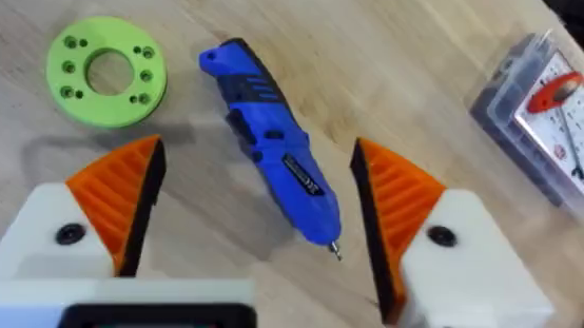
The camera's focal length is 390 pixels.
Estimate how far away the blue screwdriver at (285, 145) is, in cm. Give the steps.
Real span ≈ 5.3 cm
Endpoints: (255, 164), (306, 134)
Span in pixels = √((306 - 255)² + (164 - 134)²) = 59 px
Distance = focal length × real span / span in pixels = 390 × 5.3 / 59 = 35.0 cm
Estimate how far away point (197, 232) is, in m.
0.344
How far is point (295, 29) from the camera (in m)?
0.373
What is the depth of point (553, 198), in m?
0.468
